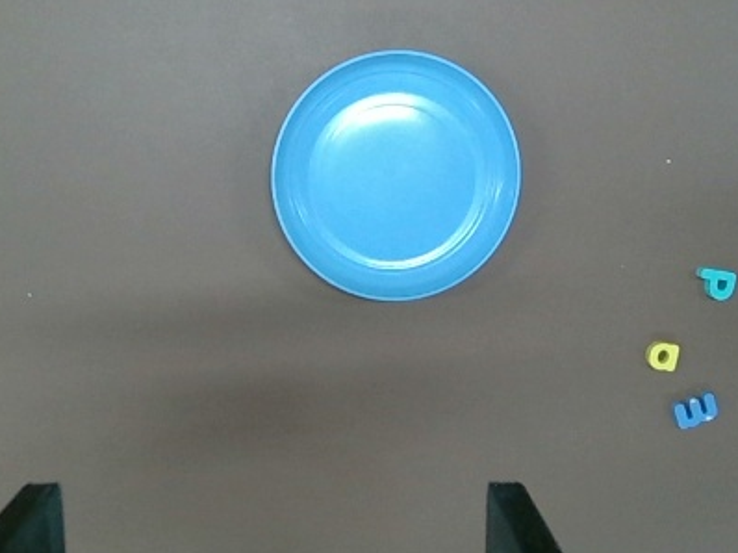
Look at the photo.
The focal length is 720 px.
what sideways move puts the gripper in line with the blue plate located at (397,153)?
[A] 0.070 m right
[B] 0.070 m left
A
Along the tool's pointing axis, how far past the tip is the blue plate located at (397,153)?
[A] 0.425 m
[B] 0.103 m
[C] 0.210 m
A
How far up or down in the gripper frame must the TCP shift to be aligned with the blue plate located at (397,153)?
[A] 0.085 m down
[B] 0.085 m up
B
